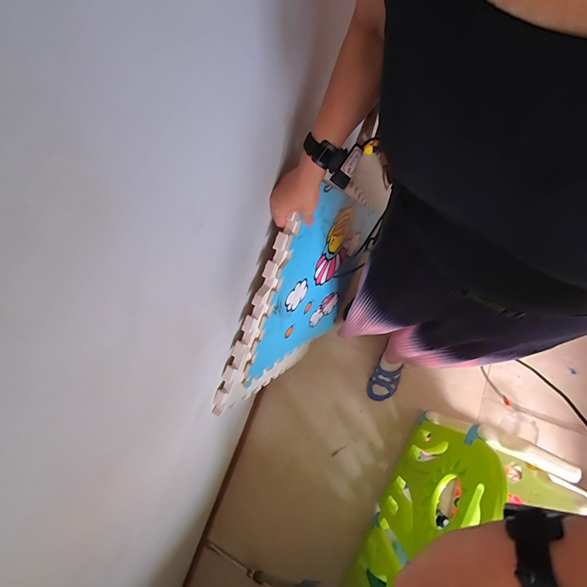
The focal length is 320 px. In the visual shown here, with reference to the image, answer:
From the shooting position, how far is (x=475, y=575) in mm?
250

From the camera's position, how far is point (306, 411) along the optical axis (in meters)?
1.281

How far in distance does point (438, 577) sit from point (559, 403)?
1.186 metres

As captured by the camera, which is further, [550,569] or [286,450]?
[286,450]

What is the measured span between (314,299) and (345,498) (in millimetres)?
764

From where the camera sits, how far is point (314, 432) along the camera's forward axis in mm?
1245

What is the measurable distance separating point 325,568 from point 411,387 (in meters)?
0.684

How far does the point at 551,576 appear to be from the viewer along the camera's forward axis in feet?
0.701

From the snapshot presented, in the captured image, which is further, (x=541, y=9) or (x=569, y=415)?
(x=569, y=415)

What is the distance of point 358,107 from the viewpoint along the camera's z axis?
44.7 centimetres

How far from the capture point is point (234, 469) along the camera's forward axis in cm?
116.8

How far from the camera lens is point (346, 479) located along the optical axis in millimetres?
1185

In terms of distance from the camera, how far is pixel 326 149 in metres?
0.489

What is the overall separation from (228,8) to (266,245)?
385mm

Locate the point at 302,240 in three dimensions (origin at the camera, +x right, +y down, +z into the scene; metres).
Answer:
(0.018, -0.108, 0.657)

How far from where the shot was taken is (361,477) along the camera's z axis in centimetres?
118.7

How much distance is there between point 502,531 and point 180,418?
1.477ft

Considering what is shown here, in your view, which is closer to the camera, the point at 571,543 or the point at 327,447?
the point at 571,543

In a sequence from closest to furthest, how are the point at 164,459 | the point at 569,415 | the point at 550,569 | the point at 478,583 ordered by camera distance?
the point at 550,569 < the point at 478,583 < the point at 164,459 < the point at 569,415

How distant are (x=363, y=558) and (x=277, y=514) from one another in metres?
0.307

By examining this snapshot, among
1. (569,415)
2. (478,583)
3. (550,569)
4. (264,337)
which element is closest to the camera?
(550,569)

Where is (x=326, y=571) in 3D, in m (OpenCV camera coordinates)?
(0.109, 0.904, 1.039)

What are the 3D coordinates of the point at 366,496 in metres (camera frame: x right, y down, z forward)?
(0.265, 0.735, 1.155)
